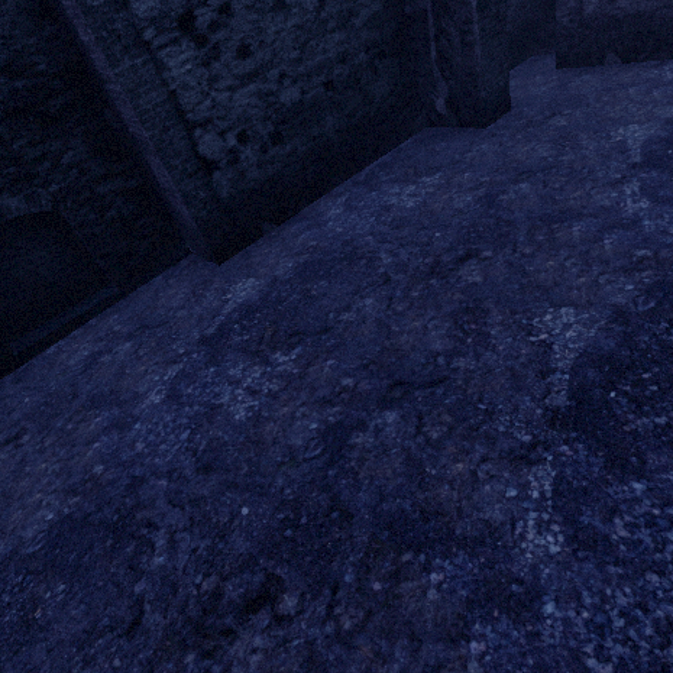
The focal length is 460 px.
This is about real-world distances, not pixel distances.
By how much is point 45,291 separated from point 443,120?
20.0 ft

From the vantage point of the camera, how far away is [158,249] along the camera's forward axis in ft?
20.3

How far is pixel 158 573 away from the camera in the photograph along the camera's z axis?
9.39 ft

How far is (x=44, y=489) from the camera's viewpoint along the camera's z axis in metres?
3.75

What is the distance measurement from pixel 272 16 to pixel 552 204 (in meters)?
3.79

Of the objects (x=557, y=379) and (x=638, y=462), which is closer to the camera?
(x=638, y=462)

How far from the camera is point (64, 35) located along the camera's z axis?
4783 millimetres

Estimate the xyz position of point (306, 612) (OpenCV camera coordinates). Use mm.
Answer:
(-162, 1455, 2432)

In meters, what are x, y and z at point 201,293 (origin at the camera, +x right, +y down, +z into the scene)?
(-1.61, -0.52, 5.51)

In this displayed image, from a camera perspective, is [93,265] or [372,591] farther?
[93,265]

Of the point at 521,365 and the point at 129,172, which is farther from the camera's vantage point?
the point at 129,172

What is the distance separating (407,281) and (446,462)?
79.7 inches

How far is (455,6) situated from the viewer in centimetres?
592

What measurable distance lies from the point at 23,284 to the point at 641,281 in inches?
254

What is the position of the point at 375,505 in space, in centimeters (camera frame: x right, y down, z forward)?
(23, 101, 278)

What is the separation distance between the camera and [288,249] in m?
5.67

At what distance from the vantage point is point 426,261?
457 cm

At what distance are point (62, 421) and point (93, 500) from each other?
4.10 feet

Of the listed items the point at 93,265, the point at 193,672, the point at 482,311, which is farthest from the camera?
the point at 93,265

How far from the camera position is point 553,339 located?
131 inches

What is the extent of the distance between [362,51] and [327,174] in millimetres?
1644

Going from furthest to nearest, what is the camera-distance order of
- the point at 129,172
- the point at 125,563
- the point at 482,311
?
the point at 129,172 → the point at 482,311 → the point at 125,563

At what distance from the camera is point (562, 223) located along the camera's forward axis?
14.3 ft
